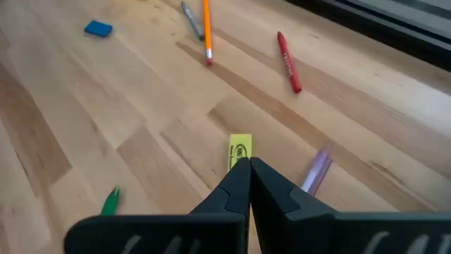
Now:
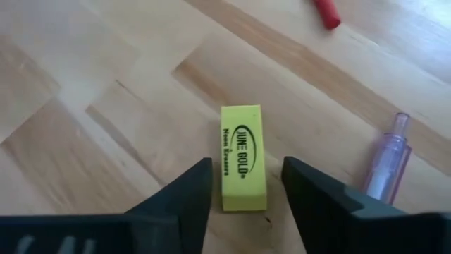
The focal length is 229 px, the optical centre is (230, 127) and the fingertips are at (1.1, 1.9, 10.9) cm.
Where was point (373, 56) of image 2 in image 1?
[320, 109]
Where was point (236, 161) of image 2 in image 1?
[235, 162]
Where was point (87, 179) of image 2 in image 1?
[158, 170]
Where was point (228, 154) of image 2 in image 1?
[232, 159]
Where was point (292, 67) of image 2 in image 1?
[273, 114]
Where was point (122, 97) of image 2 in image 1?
[178, 127]
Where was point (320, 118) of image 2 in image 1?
[285, 141]
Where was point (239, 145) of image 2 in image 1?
[238, 154]
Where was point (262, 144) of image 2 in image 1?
[250, 154]
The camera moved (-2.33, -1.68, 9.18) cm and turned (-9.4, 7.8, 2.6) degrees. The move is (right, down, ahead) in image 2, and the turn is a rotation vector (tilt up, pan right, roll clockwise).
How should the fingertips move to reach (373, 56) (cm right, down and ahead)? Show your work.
Match in image 1: (320, 109)
Lens distortion: small
Without the rotation = (320, 109) rotated by (9.4, -7.8, -2.6) degrees = (286, 69)
Disparity in x = 286 - 373 = -87 px
Pixels from centre = 286 - 230 = 56 px
Depth = (focal length · move right - pixels from centre · move ahead) / disparity = (229 · (-2.33) - 56 · 9.18) / (-87) = (-533.57 - 514.08) / (-87) = -1047.65 / (-87) = 12.0 cm
Right of the camera ≈ 7.6 cm
Down from the camera ≈ -3.8 cm
Offset = (right, down, depth) - fingertips = (7.6, -3.8, 12.0) - (1.1, 1.9, 10.9) = (6.5, -5.7, 1.1) cm
Would the fingertips close on that exact spot? no
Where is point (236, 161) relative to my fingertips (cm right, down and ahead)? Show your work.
Match in image 1: (235, 162)
Lens distortion: small
Without the rotation = (235, 162) rotated by (9.4, -7.8, -2.6) degrees = (204, 125)
Disparity in y = 125 - 161 = -36 px
Pixels from centre = 125 - 127 = -2 px
Depth = (focal length · move down - pixels from centre · move ahead) / disparity = (229 · (-1.68) - (-2) · 9.18) / (-36) = (-384.72 - (-18.36)) / (-36) = -366.36 / (-36) = 10.2 cm
Right of the camera = (x - centre x) · depth / focal length = (236 - 230) · 10.2 / 229 = 0.3 cm
Down from the camera = (y - centre y) · depth / focal length = (161 - 127) · 10.2 / 229 = 1.5 cm
Offset = (right, down, depth) - fingertips = (0.3, 1.5, 10.2) - (1.1, 1.9, 10.9) = (-0.8, -0.4, -0.7) cm
Would the fingertips close on that exact spot? yes
